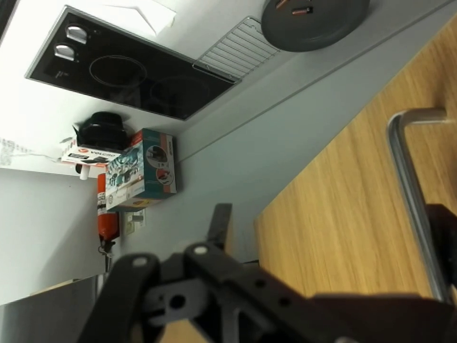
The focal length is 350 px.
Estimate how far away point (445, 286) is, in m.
0.131
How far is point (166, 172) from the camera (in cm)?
127.1
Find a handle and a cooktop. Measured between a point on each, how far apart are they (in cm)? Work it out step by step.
Handle: pixel (416, 213), depth: about 14.5 cm
Cooktop: pixel (96, 61), depth: about 89.0 cm
Offset in the image plane: about 55.8 cm
Depth offset = 89.0 - 14.5 = 74.5 cm
Distance = sqrt(offset in the image plane^2 + depth offset^2) = sqrt(55.8^2 + 74.5^2) = 93.1 cm
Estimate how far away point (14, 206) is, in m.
1.397
